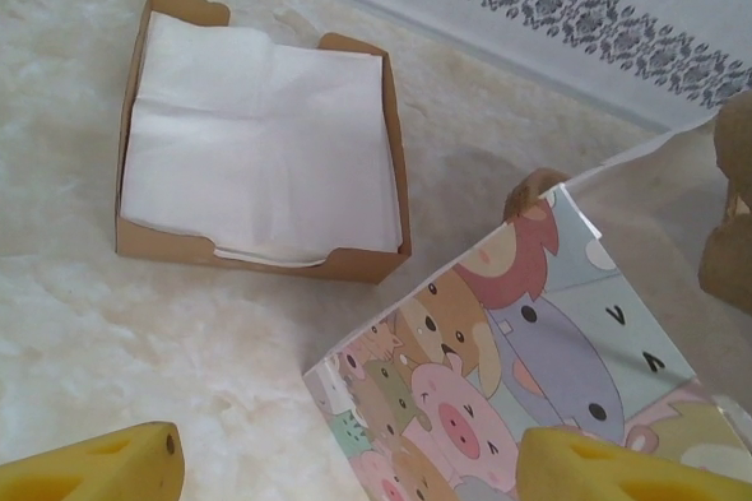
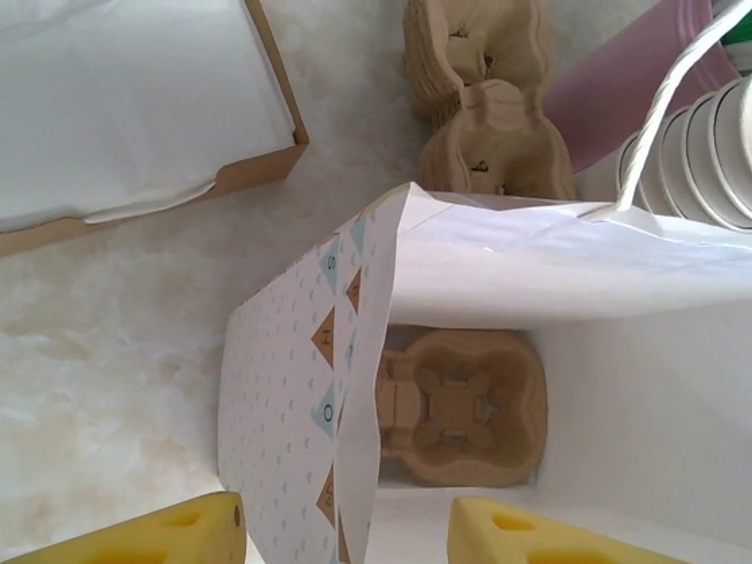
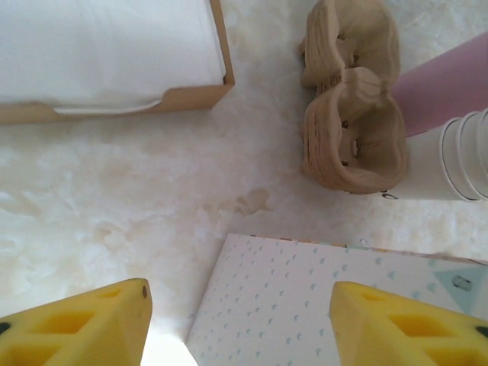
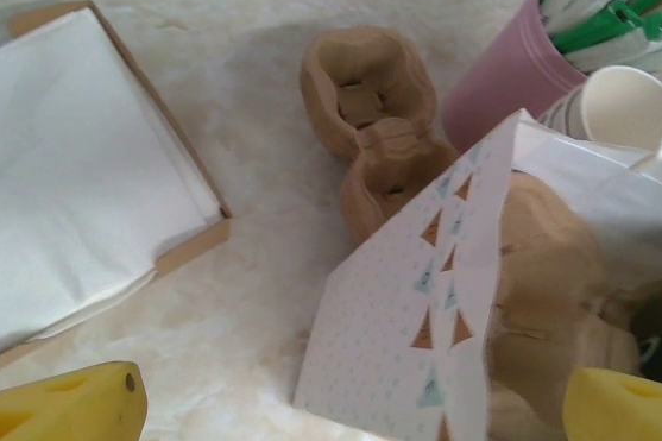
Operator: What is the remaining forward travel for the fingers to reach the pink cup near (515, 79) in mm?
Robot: 325
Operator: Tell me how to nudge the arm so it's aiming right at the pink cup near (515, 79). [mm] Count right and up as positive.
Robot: [131, 7]
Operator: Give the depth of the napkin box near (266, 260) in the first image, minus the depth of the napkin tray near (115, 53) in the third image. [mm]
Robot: 127
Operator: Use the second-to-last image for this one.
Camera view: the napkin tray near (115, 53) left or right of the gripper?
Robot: left
